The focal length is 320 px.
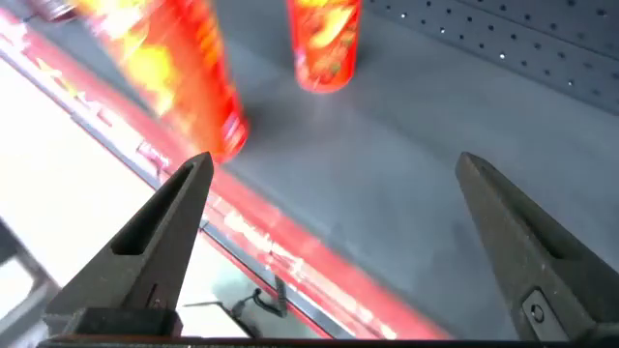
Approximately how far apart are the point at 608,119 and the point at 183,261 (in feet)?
1.48

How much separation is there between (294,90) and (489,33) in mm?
234

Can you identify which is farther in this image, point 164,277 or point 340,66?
point 340,66

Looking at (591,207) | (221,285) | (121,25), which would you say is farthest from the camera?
(221,285)

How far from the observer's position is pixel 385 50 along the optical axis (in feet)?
1.29

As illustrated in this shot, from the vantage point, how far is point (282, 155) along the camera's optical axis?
12.59 inches

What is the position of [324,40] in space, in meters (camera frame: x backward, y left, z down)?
(-0.298, -0.017, -0.127)

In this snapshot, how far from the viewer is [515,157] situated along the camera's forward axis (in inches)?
12.53

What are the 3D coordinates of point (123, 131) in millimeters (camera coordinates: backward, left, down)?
(-377, 220, -51)

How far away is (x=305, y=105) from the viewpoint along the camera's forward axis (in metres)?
0.35

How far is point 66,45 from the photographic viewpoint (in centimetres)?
40.8

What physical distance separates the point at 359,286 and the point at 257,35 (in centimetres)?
33.3

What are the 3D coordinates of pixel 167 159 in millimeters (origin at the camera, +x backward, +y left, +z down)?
(-356, 157, -17)

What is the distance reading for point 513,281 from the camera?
88 mm

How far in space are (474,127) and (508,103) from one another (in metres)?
0.06

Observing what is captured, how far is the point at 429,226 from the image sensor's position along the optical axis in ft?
0.92

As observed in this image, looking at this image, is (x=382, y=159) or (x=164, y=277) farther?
(x=382, y=159)

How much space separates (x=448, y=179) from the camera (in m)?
0.31

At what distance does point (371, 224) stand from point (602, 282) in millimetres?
213

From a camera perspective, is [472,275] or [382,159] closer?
[472,275]

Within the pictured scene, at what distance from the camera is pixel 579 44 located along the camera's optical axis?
316 mm

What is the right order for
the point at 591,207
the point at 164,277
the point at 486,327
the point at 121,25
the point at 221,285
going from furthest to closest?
the point at 221,285
the point at 591,207
the point at 486,327
the point at 121,25
the point at 164,277

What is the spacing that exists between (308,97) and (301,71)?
0.03 metres
